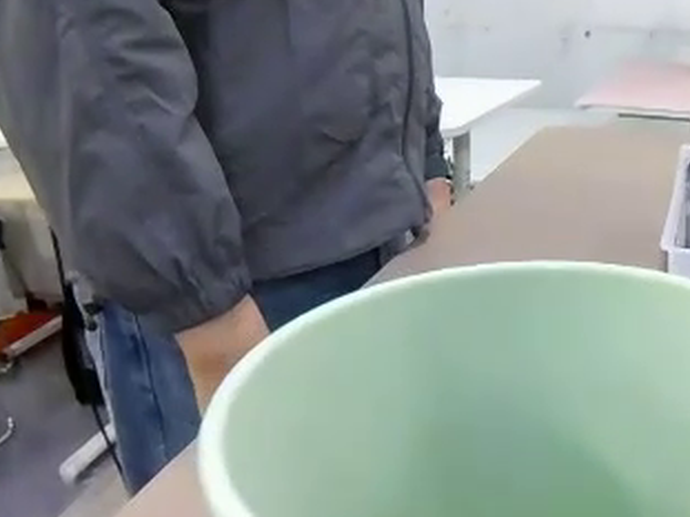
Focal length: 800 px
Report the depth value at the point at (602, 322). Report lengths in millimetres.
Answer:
Depth: 108 mm.
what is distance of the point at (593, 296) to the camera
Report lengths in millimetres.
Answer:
I'd estimate 108 mm.
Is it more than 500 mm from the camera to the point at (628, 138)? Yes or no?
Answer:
yes
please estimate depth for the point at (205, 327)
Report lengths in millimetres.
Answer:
Maybe 490 mm.
